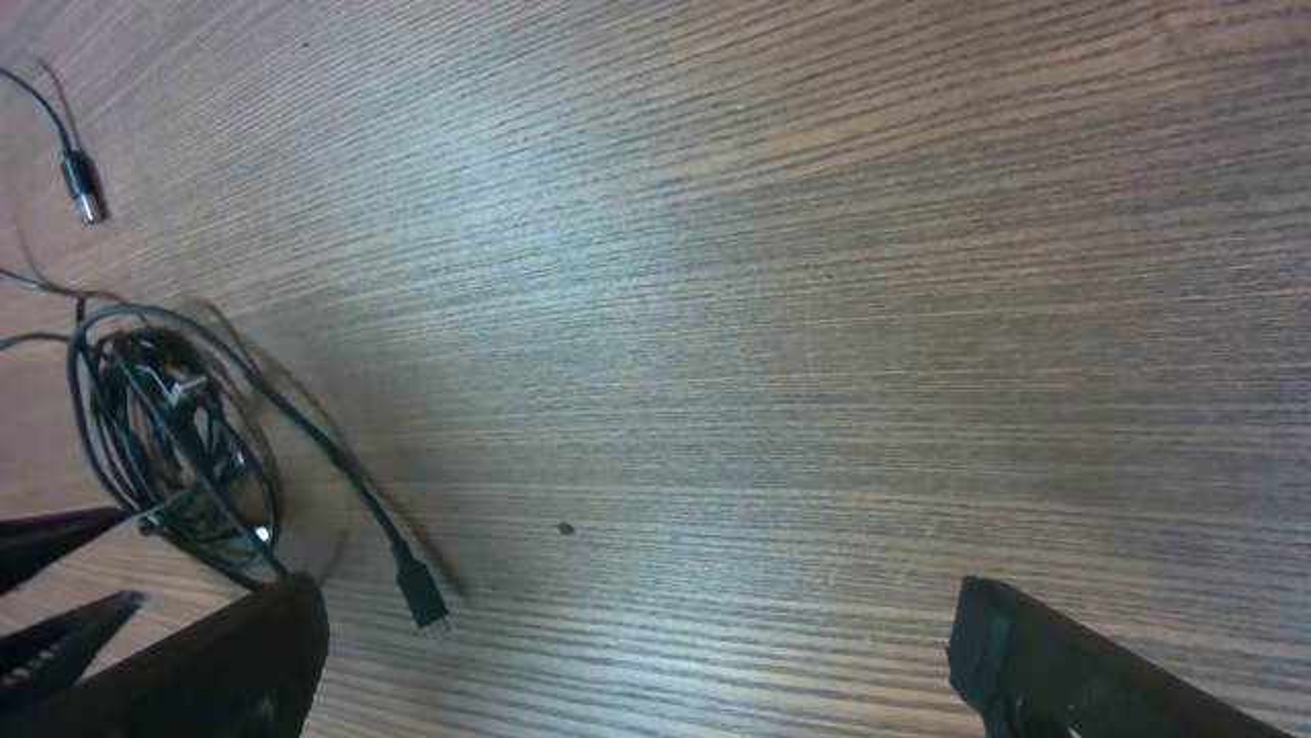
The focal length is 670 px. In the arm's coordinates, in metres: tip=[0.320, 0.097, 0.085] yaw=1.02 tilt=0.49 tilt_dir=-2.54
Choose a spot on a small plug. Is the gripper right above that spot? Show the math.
Small plug: pixel (78, 181)
Going straight down, the gripper lands at: (806, 422)
Error right in the picture: about -0.351 m
Error up in the picture: about 0.066 m
Picture right, in the arm's axes = (cos(yaw), sin(yaw)) = (cos(1.02), sin(1.02)) = (0.523, 0.852)
Picture up, in the arm's axes = (-sin(yaw), cos(yaw)) = (-0.852, 0.523)
Move = error right * picture right + error up * picture up = -0.351 * (0.523, 0.852) + 0.066 * (-0.852, 0.523) = (-0.240, -0.265) m
New position = tip + move = (0.320, 0.097) + (-0.240, -0.265) = (0.080, -0.168) m
Distance to move = sqrt((-0.240)^2 + (-0.265)^2) = 0.358 m
Lined up (within 0.02 m)? 0.358 >= 0.02, so no
